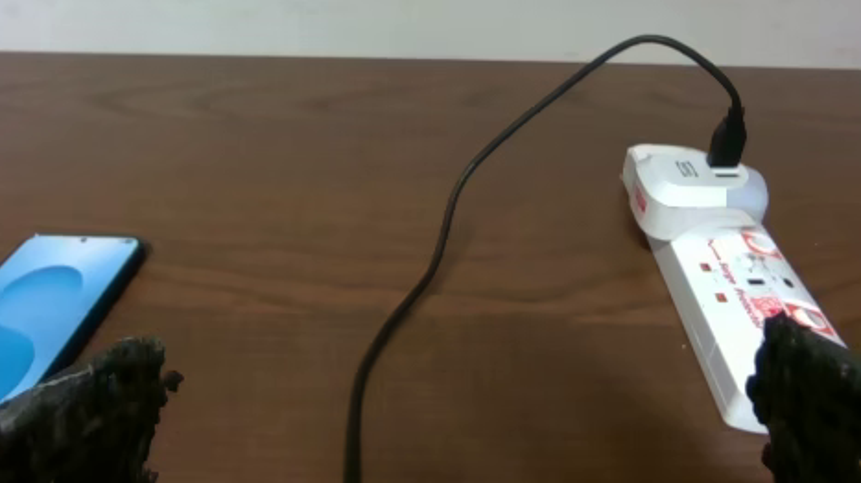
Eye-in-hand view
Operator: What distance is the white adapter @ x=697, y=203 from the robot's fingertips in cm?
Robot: 26.8
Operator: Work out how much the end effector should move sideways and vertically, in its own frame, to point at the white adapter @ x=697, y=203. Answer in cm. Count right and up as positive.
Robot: (13.8, -7.9)
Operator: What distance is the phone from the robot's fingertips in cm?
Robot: 29.5
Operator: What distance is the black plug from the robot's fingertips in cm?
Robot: 29.1
